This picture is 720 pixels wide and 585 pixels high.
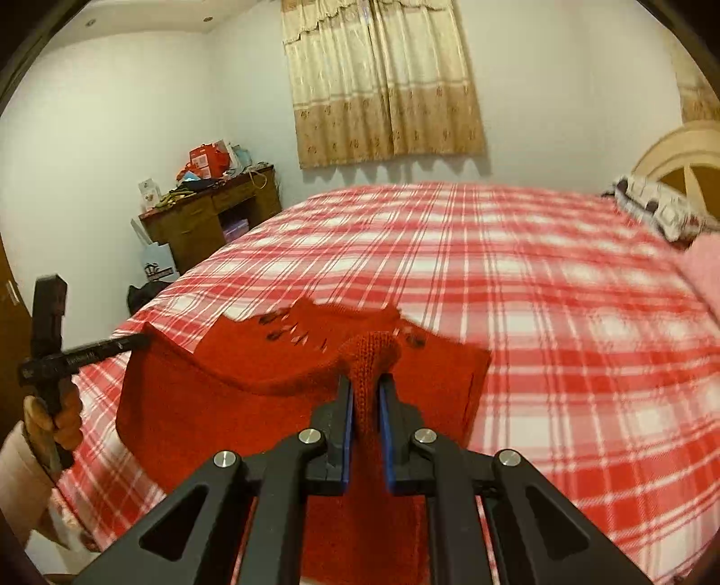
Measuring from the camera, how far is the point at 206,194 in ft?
5.19

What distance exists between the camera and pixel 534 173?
1.59 m

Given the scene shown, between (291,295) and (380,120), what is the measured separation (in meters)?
1.82

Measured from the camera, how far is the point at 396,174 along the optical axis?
78.73 inches

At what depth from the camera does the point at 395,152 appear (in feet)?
5.89

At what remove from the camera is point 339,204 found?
1.05 m

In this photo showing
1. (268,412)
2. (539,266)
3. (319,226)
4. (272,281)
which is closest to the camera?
(268,412)

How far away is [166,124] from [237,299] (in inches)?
91.18

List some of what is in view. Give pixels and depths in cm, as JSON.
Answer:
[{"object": "bed", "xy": [563, 315], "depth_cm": 32.9}, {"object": "garment", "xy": [234, 405], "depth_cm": 26.5}, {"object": "cluttered wooden desk", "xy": [212, 216], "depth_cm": 168.0}]

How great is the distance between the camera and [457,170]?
1821mm

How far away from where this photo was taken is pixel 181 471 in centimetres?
20.5

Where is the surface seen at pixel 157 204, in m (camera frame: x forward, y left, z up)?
(1.382, 1.379, 0.710)

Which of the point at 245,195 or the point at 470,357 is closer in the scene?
the point at 470,357

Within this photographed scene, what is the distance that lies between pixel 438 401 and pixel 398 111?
205.2 cm

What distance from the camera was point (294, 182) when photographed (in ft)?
7.52

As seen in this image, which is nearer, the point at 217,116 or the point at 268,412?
the point at 268,412

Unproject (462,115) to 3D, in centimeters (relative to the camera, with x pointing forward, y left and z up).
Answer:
(151.5, -70.7, 137.5)

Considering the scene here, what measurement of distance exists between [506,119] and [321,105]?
4.641 feet
